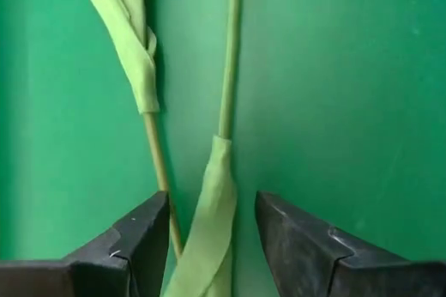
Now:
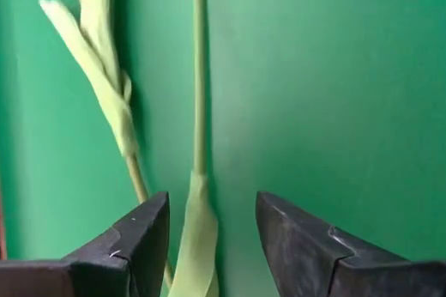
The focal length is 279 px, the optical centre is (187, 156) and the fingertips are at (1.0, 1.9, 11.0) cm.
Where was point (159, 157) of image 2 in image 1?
[178, 121]
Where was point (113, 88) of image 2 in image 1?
[137, 38]
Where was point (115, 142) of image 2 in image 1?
[133, 98]
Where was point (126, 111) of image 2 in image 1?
[149, 64]
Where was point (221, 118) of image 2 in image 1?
[249, 81]
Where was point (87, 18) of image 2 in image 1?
out of view
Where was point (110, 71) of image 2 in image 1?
[136, 21]
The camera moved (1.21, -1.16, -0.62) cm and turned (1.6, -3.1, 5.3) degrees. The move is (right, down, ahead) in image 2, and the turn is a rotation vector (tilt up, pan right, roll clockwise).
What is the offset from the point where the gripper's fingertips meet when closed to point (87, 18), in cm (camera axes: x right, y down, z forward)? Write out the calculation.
In image 1: out of view, so can't triangulate
Depth: about 12.3 cm
Right of the camera = (x - centre x) * depth / focal length = (87 - 187) * 12.3 / 279 = -4.4 cm
Down from the camera = (y - centre y) * depth / focal length = (18 - 156) * 12.3 / 279 = -6.1 cm
From the fingertips = (right, down, depth) - fingertips = (-4.4, -6.1, 12.3) - (1.0, 1.9, 11.0) = (-5.4, -8.0, 1.3) cm
Between the fingers? no
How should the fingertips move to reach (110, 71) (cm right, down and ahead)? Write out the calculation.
In image 1: (136, 21)
Lens distortion: small
Corrected for the turn = (136, 21) rotated by (-1.6, 3.1, -5.3) degrees = (140, 36)
Shift in y = 36 - 71 = -35 px
Pixels from centre = 36 - 156 = -120 px
Depth = (focal length * move down - pixels from centre * move ahead) / shift = (279 * (-1.16) - (-120) * (-0.62)) / (-35) = (-323.64 - 74.4) / (-35) = -398.04 / (-35) = 11.4 cm
Right of the camera = (x - centre x) * depth / focal length = (110 - 187) * 11.4 / 279 = -3.1 cm
Down from the camera = (y - centre y) * depth / focal length = (71 - 156) * 11.4 / 279 = -3.5 cm
From the fingertips = (right, down, depth) - fingertips = (-3.1, -3.5, 11.4) - (1.0, 1.9, 11.0) = (-4.1, -5.4, 0.4) cm
Between the fingers? no
